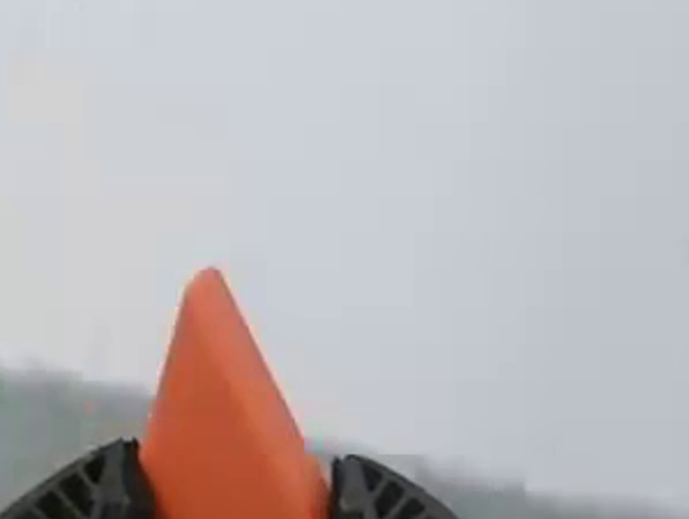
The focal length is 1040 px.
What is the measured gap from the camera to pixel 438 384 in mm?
426

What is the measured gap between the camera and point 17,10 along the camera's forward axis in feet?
1.317

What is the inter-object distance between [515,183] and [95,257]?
17.6cm

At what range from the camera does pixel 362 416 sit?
16.94 inches

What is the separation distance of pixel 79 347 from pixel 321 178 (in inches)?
5.11

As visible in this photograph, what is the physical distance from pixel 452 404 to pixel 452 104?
0.405ft

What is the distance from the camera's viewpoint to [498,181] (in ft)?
1.304

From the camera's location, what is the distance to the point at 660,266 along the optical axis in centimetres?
39.9

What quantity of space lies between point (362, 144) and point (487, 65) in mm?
55

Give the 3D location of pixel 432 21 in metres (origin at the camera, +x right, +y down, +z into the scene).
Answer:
(0.032, -0.086, 0.381)

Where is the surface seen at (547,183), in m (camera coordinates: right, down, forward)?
(0.076, -0.029, 0.395)

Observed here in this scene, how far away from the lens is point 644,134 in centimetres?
38.4

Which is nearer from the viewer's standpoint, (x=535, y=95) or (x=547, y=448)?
(x=535, y=95)

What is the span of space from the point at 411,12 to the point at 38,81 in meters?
0.151

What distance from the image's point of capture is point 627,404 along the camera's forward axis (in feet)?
1.365

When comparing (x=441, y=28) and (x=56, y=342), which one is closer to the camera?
(x=441, y=28)

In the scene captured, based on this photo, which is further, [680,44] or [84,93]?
[84,93]

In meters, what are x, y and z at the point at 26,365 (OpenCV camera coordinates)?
(-0.130, 0.043, 0.419)

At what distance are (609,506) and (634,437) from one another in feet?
0.105

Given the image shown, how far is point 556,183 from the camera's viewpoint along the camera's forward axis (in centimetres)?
39.4

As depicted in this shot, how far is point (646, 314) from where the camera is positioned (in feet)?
1.329
